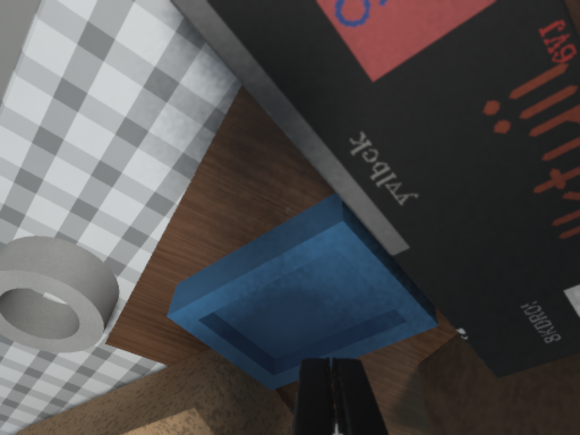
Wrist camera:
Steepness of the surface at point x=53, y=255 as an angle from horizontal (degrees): 90
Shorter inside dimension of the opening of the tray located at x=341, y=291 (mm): 47
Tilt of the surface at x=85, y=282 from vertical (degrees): 0
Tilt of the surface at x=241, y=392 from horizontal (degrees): 90
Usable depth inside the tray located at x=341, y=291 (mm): 8
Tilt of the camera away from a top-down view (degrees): 40
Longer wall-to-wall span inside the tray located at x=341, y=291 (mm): 66
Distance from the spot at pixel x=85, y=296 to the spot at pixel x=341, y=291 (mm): 98
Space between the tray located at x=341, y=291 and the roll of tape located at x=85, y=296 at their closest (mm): 27
